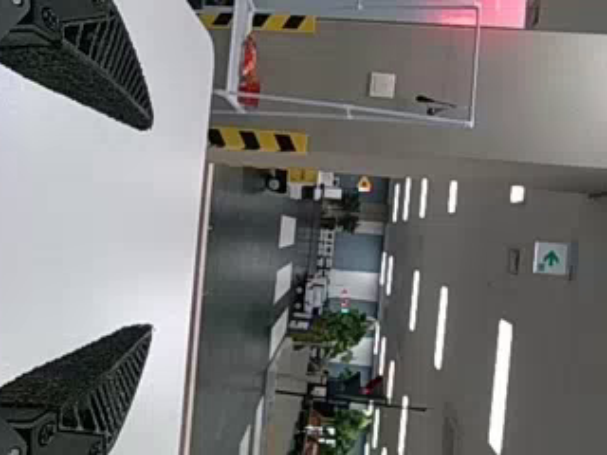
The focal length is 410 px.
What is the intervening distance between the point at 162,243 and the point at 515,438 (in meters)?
4.148

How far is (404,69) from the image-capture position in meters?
2.092

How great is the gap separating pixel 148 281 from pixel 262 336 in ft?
18.326

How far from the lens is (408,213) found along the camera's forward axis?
8.370 metres

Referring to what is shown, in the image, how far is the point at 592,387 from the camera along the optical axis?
8.467ft

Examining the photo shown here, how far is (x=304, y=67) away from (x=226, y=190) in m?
1.696

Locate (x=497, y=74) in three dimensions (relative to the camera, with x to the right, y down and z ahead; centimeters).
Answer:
(98.2, -77.2, 203.7)

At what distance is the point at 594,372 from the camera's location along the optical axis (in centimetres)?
257.8

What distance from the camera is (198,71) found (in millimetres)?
579

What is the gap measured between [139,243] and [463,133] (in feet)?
6.344

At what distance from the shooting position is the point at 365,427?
36.220 ft

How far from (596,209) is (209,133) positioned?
253.4 cm

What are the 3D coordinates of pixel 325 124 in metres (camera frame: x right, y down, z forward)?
(0.114, -0.537, 2.131)

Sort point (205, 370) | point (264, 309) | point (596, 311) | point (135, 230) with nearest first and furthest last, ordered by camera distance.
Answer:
point (135, 230), point (596, 311), point (205, 370), point (264, 309)

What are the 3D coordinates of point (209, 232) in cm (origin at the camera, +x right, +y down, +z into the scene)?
(-73.5, 3.7, 324.8)

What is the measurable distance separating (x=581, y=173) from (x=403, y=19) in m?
1.238

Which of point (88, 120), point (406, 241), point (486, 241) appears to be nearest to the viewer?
point (88, 120)

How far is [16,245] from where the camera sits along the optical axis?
0.951 feet

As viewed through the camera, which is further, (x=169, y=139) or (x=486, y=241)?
(x=486, y=241)

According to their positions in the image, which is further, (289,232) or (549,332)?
(289,232)

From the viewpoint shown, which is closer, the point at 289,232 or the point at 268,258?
the point at 268,258

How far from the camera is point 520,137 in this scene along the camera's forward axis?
6.612ft

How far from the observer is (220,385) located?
12.864 feet
